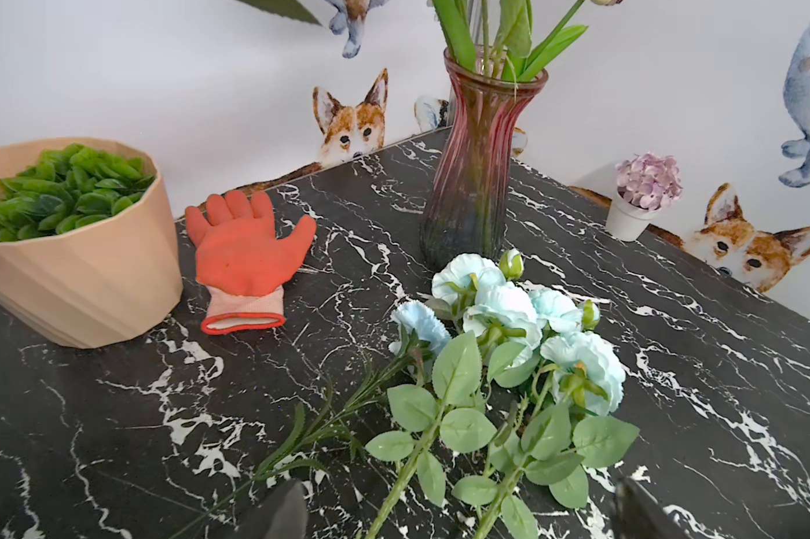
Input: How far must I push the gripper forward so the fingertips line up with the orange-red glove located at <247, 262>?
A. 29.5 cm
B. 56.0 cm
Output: A
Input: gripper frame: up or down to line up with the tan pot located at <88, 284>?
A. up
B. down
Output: B
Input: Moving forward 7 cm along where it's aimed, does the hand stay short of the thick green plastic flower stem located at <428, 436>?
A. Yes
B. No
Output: A
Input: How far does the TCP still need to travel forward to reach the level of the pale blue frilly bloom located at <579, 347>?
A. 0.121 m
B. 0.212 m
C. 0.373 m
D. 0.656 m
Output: B
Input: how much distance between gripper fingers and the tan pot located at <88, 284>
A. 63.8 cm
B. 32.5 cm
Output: B
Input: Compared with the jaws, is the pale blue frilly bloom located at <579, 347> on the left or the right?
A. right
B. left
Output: A
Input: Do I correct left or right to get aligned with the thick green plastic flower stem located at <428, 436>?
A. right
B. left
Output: B
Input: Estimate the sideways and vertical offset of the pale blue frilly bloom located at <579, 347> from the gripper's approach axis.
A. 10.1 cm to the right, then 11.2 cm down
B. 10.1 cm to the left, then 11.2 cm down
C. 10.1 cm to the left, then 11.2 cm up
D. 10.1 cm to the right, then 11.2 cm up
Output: A
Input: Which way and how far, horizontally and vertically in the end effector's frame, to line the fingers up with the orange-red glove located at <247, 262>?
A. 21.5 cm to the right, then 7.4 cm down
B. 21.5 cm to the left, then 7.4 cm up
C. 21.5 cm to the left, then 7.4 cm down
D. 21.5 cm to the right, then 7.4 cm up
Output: C
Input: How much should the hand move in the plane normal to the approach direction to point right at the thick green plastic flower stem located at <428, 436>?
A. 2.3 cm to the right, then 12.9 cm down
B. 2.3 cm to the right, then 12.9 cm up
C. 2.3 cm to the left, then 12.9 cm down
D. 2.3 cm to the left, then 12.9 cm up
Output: C
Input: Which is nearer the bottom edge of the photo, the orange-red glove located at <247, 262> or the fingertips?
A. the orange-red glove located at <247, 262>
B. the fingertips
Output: B
